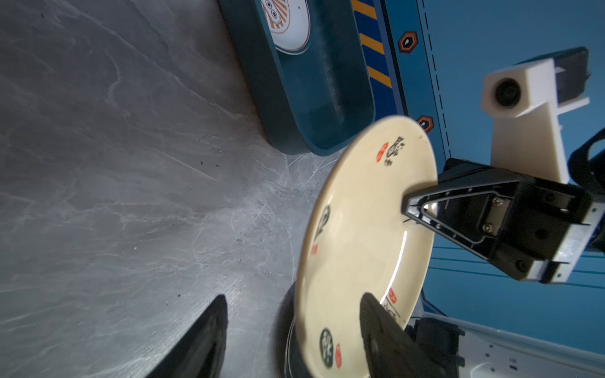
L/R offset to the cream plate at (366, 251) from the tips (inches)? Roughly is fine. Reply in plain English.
Something like 2 inches right.
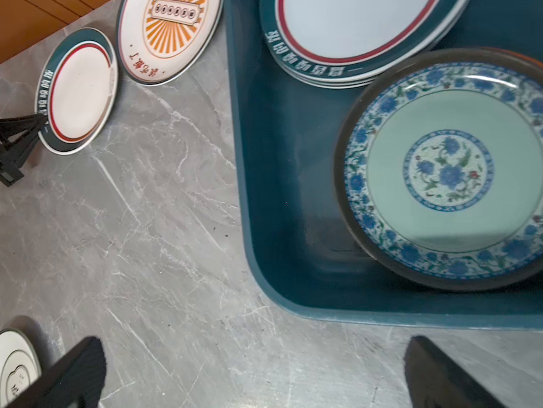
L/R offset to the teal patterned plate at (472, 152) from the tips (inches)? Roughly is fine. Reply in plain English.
Something like 6 inches right.
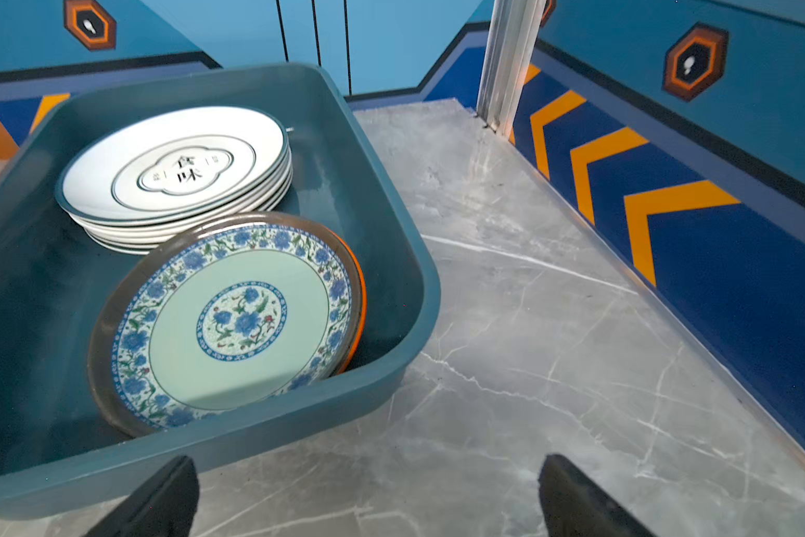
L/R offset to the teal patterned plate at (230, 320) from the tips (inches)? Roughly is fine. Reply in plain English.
Something like 3 inches left.
